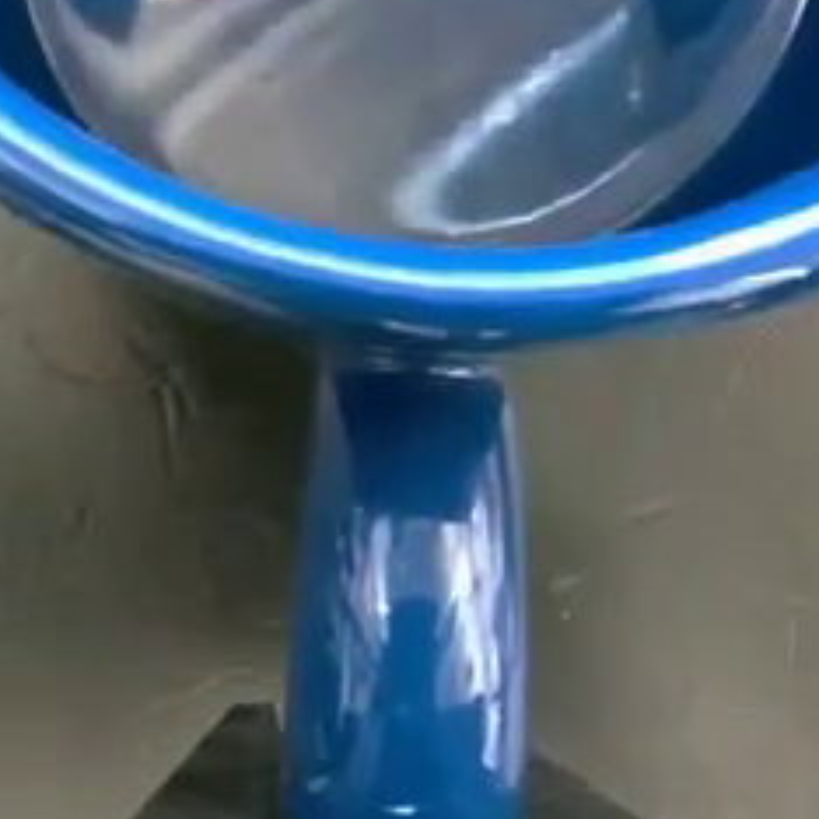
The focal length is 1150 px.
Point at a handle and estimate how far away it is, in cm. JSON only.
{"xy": [407, 698], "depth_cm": 7.5}
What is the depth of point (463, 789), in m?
0.076
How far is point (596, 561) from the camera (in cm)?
15.3
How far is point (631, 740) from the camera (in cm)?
15.6
